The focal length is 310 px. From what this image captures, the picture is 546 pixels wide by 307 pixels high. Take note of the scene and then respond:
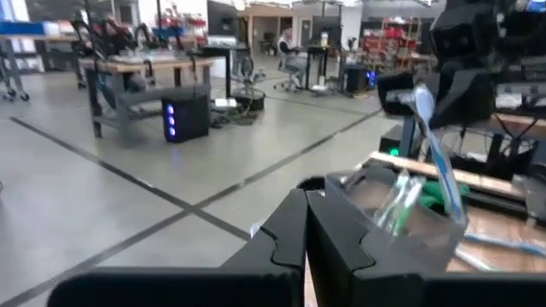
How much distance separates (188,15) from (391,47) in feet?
11.342

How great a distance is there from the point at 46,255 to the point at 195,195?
98.7cm

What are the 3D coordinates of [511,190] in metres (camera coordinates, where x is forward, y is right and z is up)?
(0.652, 0.511, -0.079)

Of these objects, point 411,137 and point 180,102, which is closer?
point 411,137

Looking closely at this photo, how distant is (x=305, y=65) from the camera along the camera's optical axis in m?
6.069

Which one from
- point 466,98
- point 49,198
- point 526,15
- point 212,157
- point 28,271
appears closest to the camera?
point 466,98

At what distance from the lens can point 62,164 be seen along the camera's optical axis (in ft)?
9.363

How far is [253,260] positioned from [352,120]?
185.46 inches

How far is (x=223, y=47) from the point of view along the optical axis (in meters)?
4.041

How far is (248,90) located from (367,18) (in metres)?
2.422

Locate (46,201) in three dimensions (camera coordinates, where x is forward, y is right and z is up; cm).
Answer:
(223.0, -162.5, -34.9)

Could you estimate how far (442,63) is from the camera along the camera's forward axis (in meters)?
0.363

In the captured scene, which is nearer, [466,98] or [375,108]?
[466,98]

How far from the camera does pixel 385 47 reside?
5.397m

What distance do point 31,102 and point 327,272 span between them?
20.289ft

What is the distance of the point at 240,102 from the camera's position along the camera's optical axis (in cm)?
476.3

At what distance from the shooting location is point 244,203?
2.316m

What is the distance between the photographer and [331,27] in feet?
18.129

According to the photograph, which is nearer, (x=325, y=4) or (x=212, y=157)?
(x=212, y=157)

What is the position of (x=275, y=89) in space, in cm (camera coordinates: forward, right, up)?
(639.2, 5.0, 130.6)

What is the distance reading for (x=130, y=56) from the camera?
130.40 inches

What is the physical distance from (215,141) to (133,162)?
95.5 cm

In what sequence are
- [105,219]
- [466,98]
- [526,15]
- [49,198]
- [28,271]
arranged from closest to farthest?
[466,98] < [526,15] < [28,271] < [105,219] < [49,198]
